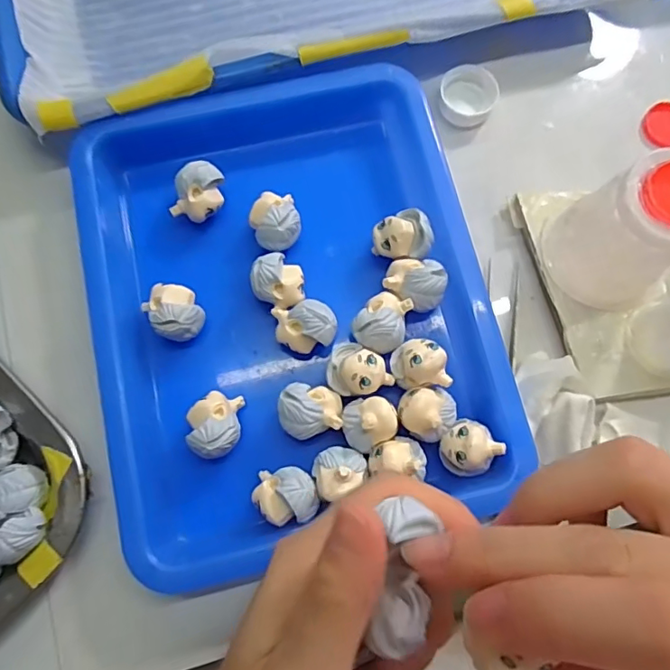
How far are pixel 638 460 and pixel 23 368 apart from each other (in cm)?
26.2

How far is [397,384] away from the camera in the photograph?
24.1 centimetres

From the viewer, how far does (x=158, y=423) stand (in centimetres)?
24.3

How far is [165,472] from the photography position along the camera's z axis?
235 mm

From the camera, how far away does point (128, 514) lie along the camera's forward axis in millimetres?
216

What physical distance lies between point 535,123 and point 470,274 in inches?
4.43

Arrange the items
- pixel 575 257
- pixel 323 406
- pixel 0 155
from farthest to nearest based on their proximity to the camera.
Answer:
pixel 0 155
pixel 575 257
pixel 323 406

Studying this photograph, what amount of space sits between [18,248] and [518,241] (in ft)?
0.84

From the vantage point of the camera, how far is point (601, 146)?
290 millimetres

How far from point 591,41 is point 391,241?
0.19 meters

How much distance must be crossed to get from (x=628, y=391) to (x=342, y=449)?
0.14 m

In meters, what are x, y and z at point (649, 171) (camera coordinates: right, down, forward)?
(0.122, -0.064, 0.206)

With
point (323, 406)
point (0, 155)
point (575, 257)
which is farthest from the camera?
point (0, 155)

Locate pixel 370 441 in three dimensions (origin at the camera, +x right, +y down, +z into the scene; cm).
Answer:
(1.5, 4.5, 22.7)

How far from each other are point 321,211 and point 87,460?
16.1cm

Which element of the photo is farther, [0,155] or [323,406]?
[0,155]

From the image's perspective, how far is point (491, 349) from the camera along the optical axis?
9.26 inches

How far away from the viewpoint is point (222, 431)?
225 millimetres

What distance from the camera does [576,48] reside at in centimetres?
30.3

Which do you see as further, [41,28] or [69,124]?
[41,28]

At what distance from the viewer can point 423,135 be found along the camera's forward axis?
25.9cm

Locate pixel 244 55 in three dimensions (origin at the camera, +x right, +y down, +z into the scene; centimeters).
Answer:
(-4.4, -13.5, 25.6)

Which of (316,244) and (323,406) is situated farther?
(316,244)
